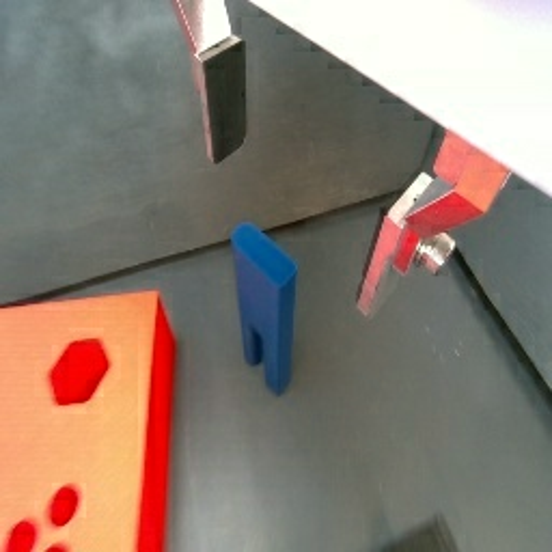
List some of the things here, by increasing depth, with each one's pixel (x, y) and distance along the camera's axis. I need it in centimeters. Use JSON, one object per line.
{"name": "blue plastic block", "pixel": [266, 277], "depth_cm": 17.1}
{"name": "red box with holes", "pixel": [87, 384], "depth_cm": 23.4}

